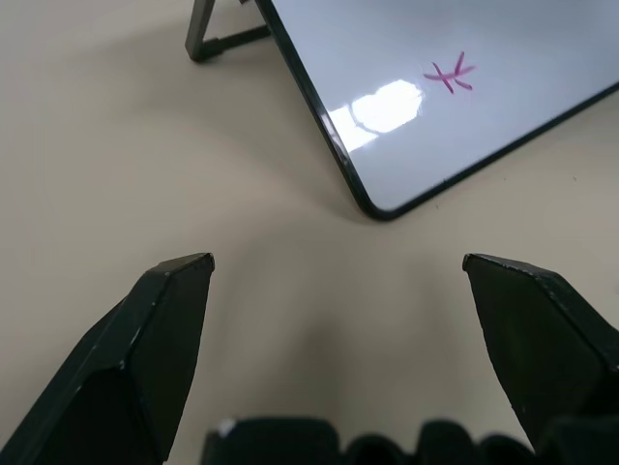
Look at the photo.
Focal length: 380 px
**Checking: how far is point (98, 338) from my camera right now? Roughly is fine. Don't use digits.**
Six centimetres.

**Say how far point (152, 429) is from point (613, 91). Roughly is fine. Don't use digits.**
Twenty-five centimetres.

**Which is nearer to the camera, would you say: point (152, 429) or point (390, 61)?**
Point (152, 429).

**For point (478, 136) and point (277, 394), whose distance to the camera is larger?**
Point (478, 136).

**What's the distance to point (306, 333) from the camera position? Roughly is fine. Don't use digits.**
Twelve centimetres.

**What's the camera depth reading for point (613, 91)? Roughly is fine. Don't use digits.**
Nineteen centimetres.

